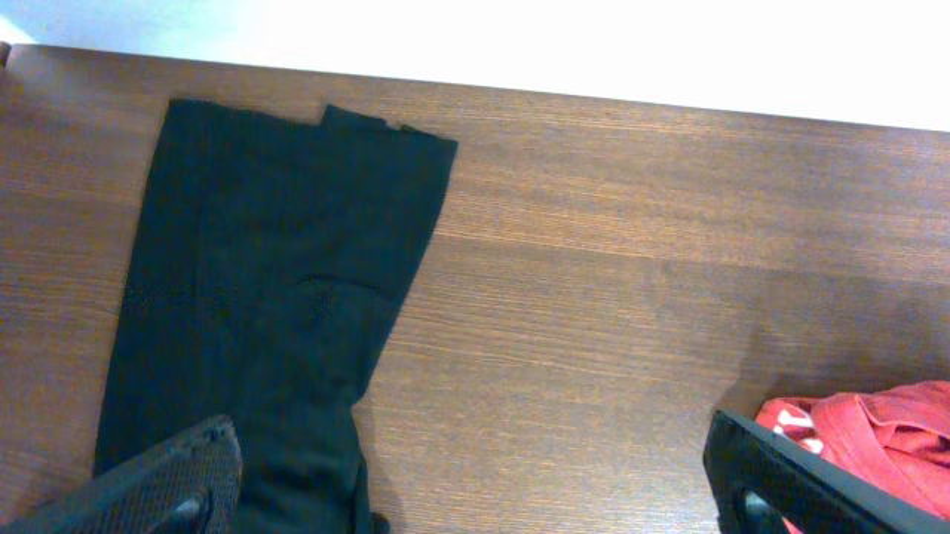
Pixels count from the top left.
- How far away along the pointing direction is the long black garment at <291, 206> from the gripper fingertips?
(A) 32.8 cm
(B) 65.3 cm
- (A) 32.8 cm
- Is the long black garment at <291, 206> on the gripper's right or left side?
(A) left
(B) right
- (A) left
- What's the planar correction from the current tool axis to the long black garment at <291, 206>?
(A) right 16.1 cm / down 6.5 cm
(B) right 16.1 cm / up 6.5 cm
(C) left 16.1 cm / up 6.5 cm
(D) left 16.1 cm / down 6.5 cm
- (D) left 16.1 cm / down 6.5 cm
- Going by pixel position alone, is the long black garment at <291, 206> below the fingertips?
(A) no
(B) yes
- (A) no
